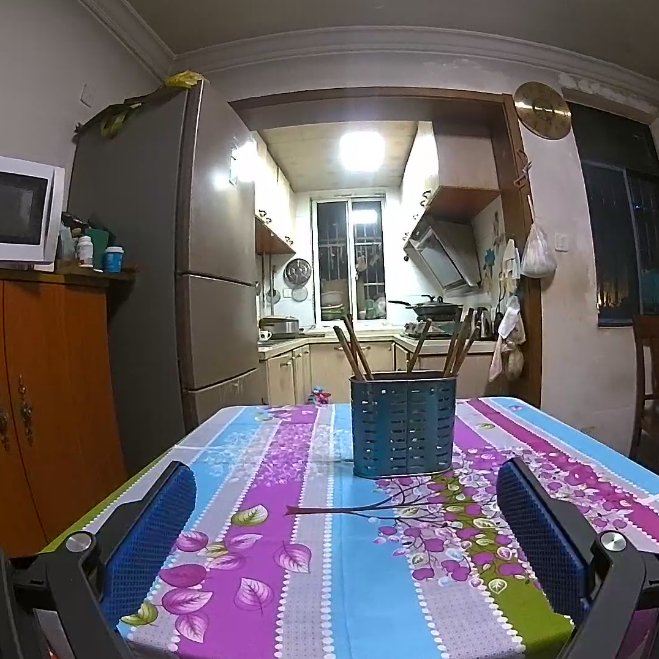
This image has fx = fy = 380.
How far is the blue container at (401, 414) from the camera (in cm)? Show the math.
Actual size ≈ 14.4 cm
Edges: (352, 426), (453, 423)
Apparent size = √((453 - 352)² + (426 - 423)²) = 101 px
Depth = focal length · actual size / apparent size = 380 · 14.4 / 101 = 54.2 cm
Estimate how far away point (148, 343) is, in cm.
107.5
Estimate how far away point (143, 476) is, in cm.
50.3
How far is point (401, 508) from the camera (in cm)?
42.5
